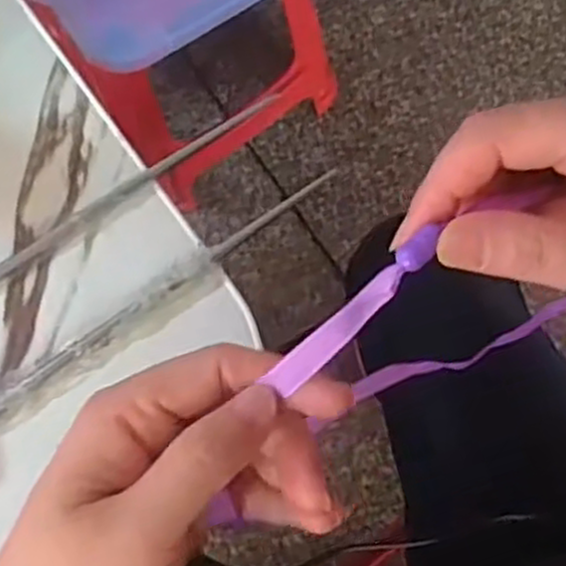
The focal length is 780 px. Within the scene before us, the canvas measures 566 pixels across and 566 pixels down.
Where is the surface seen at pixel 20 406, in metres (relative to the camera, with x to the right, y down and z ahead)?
(-0.108, 0.050, 0.339)

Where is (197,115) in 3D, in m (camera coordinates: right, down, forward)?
(-0.123, -0.246, 1.151)

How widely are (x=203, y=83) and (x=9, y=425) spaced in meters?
0.882

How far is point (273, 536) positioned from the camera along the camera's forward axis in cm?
98.3

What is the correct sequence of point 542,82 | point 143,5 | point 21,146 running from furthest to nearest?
point 542,82 → point 143,5 → point 21,146

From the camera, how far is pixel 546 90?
111.1 cm

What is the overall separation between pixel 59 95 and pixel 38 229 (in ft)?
0.220

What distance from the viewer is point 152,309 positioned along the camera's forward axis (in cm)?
34.4

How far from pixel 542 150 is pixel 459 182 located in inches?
1.00

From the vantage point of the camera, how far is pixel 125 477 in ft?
0.771

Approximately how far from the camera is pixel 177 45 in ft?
2.332

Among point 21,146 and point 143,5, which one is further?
point 143,5

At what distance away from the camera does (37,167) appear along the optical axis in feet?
1.217

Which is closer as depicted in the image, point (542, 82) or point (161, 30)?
point (161, 30)

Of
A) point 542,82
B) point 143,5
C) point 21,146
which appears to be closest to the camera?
point 21,146

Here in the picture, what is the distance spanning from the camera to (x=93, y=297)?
0.354 metres

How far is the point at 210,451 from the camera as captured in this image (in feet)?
0.747

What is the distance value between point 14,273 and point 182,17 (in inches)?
16.71

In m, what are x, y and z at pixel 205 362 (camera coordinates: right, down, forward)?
(-0.023, 0.024, 0.245)

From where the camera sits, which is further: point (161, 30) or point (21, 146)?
point (161, 30)

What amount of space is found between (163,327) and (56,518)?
129 millimetres

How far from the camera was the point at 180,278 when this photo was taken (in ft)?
1.136

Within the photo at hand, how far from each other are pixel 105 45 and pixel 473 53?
63.4 centimetres
